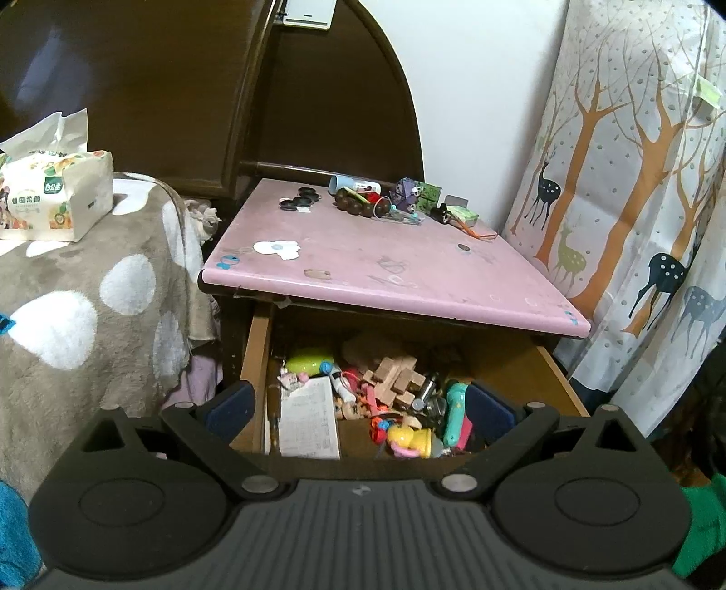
The estimated depth of the grey spotted blanket at column 91, row 290 from the camera is 20.4cm.
The distance separating the deer-print curtain at column 635, row 204 and the surface at column 299, row 215 is roughly 46.0cm.
A string stretched from the pink tabletop at column 376, row 267 to the dark headboard at column 317, row 90 would measure 37.2cm.
